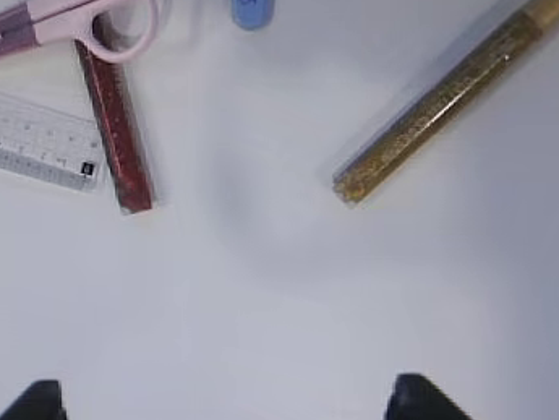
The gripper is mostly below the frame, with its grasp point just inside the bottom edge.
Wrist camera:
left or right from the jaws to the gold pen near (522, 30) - right
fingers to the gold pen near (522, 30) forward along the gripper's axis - 0.204 m
